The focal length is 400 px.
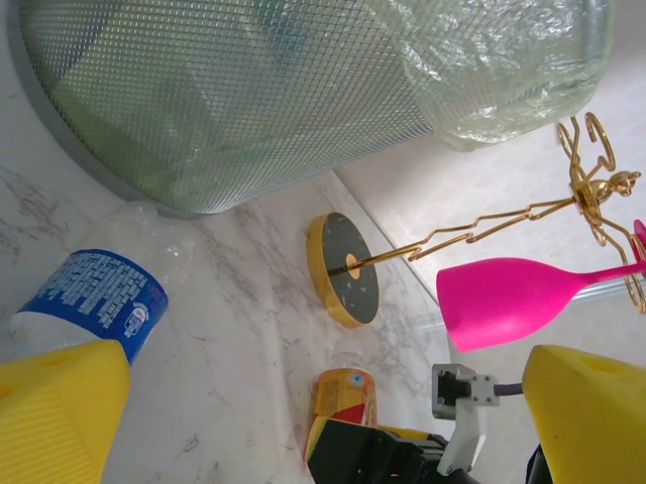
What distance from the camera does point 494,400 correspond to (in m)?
0.275

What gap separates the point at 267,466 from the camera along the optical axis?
31.0cm

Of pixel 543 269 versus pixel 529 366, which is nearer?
pixel 529 366

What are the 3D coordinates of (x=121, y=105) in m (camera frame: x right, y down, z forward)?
(-0.111, -0.075, 0.218)

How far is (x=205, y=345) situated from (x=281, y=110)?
0.184m

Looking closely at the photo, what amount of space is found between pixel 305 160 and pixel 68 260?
14.2 cm

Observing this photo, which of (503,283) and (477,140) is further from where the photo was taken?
(503,283)

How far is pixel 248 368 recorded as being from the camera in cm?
32.7

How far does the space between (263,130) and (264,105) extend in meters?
0.019

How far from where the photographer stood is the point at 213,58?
187mm

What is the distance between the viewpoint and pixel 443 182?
0.643 metres

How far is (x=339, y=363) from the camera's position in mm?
454

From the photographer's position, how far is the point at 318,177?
1.861 feet

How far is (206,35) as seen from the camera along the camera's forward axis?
0.181 m

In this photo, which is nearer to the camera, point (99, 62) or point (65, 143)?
point (99, 62)

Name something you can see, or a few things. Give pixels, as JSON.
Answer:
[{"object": "clear blue-labelled bottle", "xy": [96, 303]}]

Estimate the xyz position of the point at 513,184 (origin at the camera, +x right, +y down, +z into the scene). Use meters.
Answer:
(0.309, -0.091, 0.634)
